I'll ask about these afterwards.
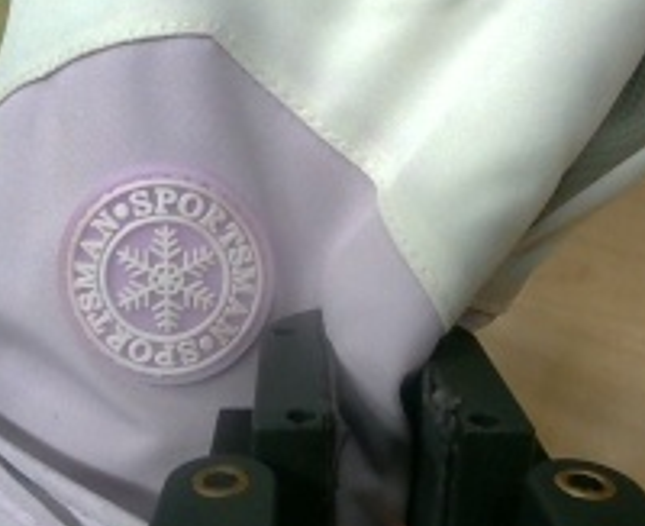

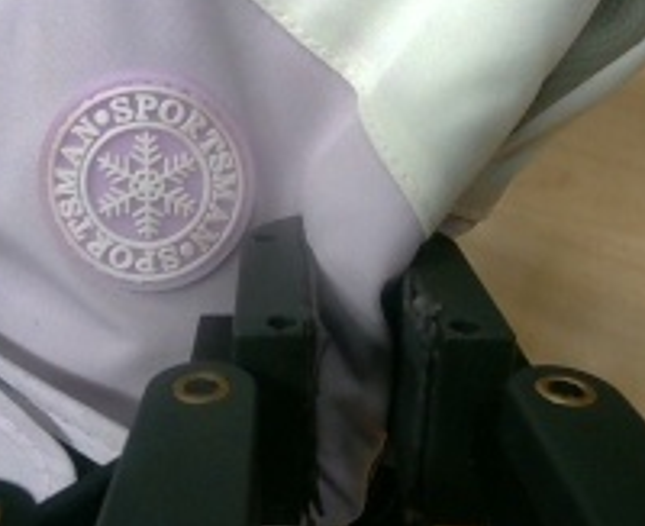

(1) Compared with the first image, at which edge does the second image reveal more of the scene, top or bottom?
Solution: Bottom
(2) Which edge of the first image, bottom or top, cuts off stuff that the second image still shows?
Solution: Bottom
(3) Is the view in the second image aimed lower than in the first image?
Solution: Yes
